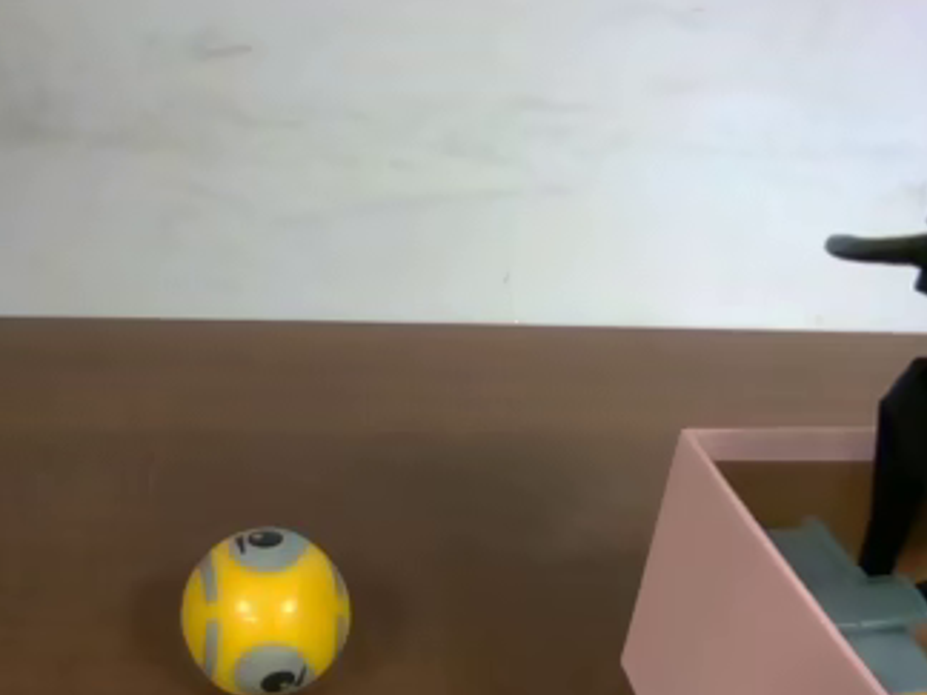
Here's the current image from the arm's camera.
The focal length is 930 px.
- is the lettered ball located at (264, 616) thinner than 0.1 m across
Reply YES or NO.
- YES
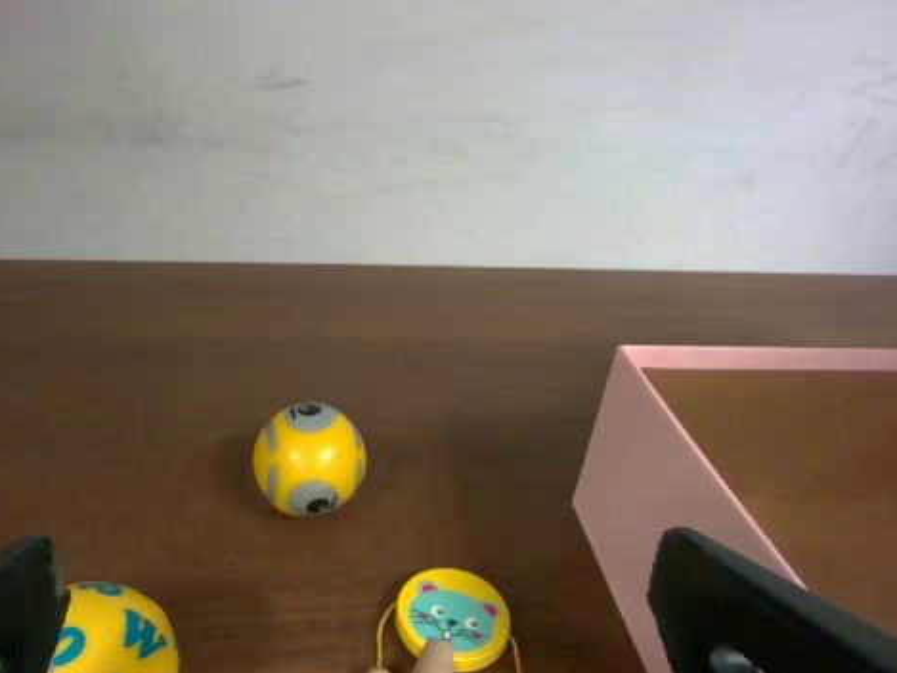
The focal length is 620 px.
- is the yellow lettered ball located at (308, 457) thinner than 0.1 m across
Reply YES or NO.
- YES
